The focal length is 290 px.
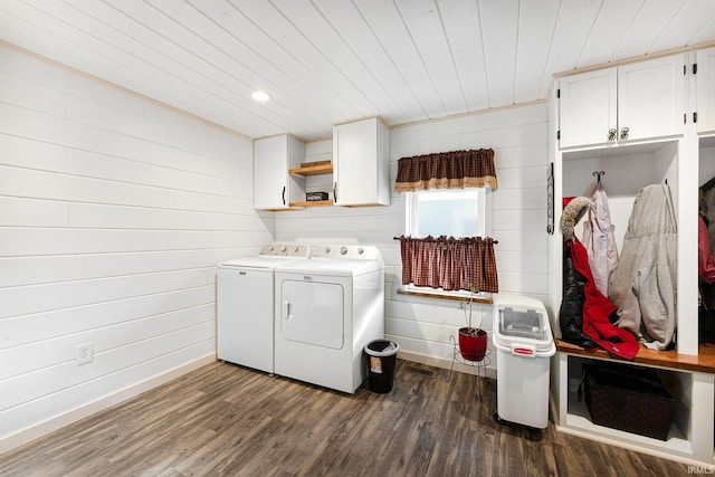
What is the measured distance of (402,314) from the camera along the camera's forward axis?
9.75ft

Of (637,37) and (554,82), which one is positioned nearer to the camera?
(637,37)

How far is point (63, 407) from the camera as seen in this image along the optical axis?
192 centimetres

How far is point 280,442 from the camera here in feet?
5.99

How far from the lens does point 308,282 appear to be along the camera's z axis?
2.45 m

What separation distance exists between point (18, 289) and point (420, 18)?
2769 mm

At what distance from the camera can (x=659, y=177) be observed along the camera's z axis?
1987mm

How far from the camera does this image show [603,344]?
1.79 metres

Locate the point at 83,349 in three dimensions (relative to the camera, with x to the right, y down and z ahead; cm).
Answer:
(-190, 77, 201)

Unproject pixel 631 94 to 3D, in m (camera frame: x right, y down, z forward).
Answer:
(1.72, -0.90, 1.82)

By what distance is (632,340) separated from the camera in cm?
182

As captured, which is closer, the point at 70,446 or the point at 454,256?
the point at 70,446

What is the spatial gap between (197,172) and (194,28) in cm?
147

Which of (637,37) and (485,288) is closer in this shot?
(637,37)

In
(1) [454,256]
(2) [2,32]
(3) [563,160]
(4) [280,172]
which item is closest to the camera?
(2) [2,32]

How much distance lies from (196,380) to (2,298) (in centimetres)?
142

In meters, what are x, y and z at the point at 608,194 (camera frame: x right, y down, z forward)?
(1.89, -0.33, 2.19)

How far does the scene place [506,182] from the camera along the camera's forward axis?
8.39 ft

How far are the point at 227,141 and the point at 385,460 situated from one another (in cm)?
311

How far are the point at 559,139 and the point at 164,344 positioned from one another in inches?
138

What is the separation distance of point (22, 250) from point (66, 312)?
0.46 metres

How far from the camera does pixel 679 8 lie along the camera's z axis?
4.63 feet

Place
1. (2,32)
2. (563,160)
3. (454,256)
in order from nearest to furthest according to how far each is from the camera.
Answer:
(2,32)
(563,160)
(454,256)
